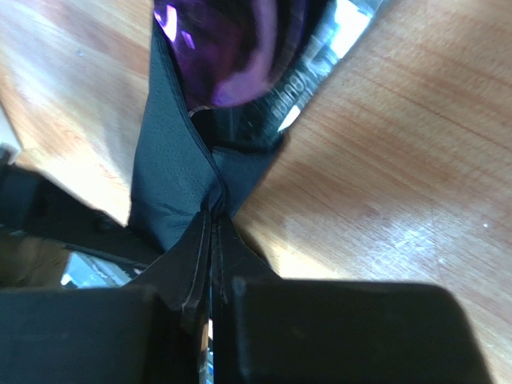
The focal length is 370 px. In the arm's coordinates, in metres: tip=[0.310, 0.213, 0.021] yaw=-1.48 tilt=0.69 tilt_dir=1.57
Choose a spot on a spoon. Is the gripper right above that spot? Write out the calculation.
Spoon: pixel (227, 42)
Where the gripper would land: (224, 204)
Gap right in the picture ~ 0.005 m
Gap up in the picture ~ 0.076 m
Picture right, in the arm's axes = (cos(yaw), sin(yaw)) = (cos(-1.48), sin(-1.48)) = (0.091, -0.996)
Picture up, in the arm's axes = (-sin(yaw), cos(yaw)) = (0.996, 0.091)
Move = gap right * picture right + gap up * picture up = 0.005 * (0.091, -0.996) + 0.076 * (0.996, 0.091) = (0.076, 0.002) m
Target = tip + move = (0.310, 0.213) + (0.076, 0.002) = (0.386, 0.215) m
Distance to move = sqrt(0.076**2 + 0.002**2) = 0.076 m
Lined up (within 0.02 m)? 0.076 >= 0.02, so no
